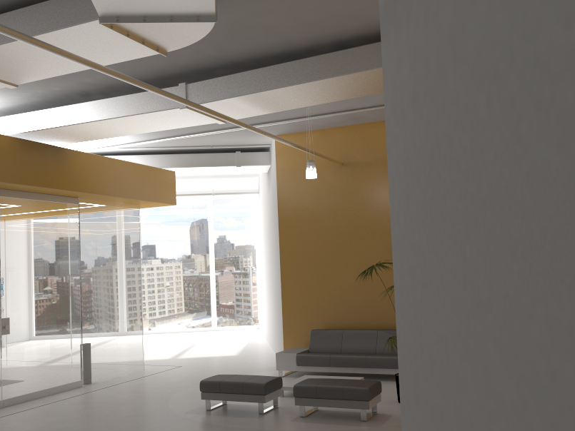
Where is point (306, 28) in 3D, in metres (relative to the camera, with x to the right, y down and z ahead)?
(0.20, -2.04, 6.95)

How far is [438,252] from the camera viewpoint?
132 inches

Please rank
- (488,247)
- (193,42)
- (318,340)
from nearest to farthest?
(488,247) < (193,42) < (318,340)

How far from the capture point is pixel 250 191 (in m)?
17.8

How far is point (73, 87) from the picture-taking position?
8.69m

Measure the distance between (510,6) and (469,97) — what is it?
497mm

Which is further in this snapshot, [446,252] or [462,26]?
[446,252]

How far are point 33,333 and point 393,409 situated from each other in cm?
571

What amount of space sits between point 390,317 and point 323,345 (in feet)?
4.26

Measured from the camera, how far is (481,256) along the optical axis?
2803mm

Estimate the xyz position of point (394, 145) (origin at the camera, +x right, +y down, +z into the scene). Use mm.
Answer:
(691, -449, 4113)

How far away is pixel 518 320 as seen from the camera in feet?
8.13

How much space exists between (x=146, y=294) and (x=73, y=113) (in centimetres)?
1171

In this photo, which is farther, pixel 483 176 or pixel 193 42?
pixel 193 42

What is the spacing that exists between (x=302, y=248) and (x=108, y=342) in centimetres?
399

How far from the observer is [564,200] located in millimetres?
2125

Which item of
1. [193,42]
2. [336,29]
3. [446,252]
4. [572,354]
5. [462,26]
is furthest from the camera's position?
[336,29]

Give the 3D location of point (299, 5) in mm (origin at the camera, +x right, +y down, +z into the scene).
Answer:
(120, -2090, 6344)

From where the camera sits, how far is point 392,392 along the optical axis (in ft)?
30.6

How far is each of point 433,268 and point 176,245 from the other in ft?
56.3

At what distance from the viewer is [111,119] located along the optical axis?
863 centimetres

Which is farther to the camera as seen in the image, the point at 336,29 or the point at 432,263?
the point at 336,29

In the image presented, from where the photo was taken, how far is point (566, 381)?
7.04 ft
